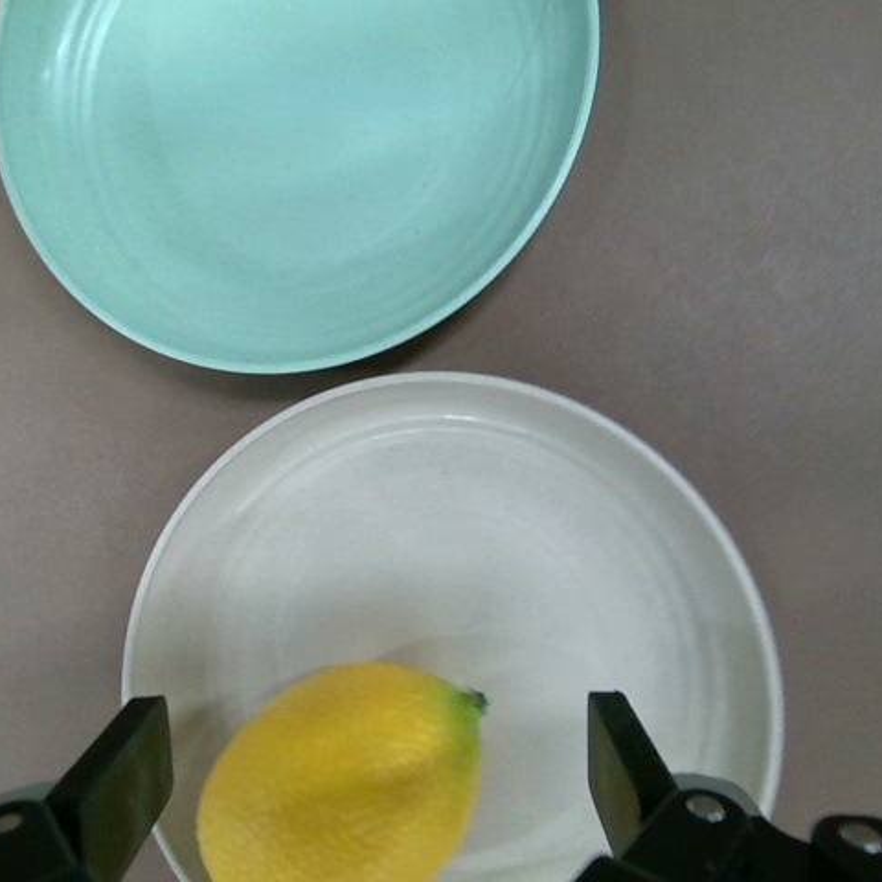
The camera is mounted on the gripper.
To get the beige plate at (460,517) straight ahead of the gripper, up or down in its camera view? Pointing the TCP at the beige plate at (460,517) means moving it in the image up.
What offset, measured in the gripper's frame, separates the fingertips from the oval yellow lemon at (346,781) in inches? To touch the oval yellow lemon at (346,781), the robot must shift its gripper 0.4 inches to the left, 1.0 inches down and 0.3 inches forward.
How far does the arm still need to advance before the fingertips are even with the beige plate at (460,517) in inches? The axial distance from the jaws to the beige plate at (460,517) is 2.6 inches.
